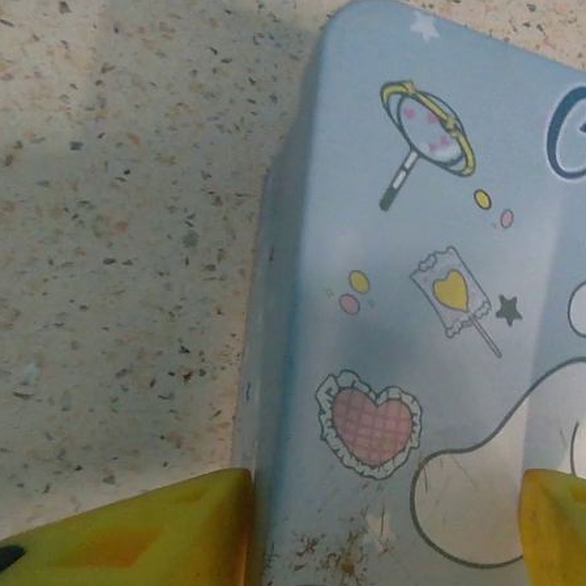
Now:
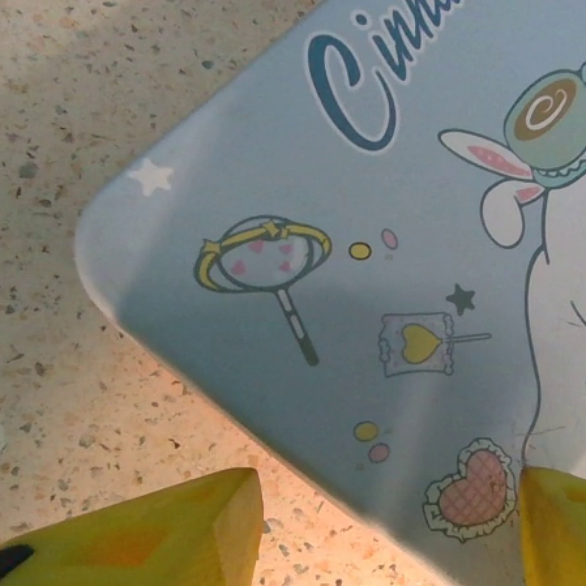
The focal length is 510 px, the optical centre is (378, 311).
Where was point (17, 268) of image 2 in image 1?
[200, 332]
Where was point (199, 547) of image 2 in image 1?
on the gripper
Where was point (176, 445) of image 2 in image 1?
hidden
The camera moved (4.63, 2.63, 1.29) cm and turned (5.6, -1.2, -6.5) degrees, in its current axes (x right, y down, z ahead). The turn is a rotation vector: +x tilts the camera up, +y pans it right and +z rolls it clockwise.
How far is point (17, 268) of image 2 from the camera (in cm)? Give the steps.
Match in image 1: (200, 332)
Lens distortion: small
Corrected for the turn = (200, 332) rotated by (-5.6, 1.2, 6.5) degrees = (207, 362)
Parallax in x = 207 - 17 = 190 px
Pixels from centre = 207 - 378 = -171 px
Depth = (focal length · move right - pixels from centre · move ahead) / parallax = (510 · 4.63 - (-171) · 1.29) / 190 = (2361.3 - (-220.59)) / 190 = 2581.89 / 190 = 13.6 cm
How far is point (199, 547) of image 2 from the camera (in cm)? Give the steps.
Match in image 1: it moves with the camera, so can't triangulate
Depth by eye ≈ 6.6 cm
